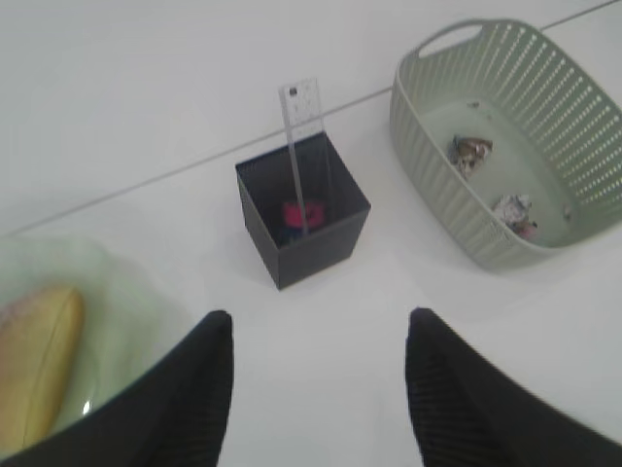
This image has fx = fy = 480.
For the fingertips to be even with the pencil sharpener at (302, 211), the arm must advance 24.6 cm.
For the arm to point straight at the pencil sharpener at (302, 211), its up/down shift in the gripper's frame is 5.6 cm down.
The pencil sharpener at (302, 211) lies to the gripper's left.
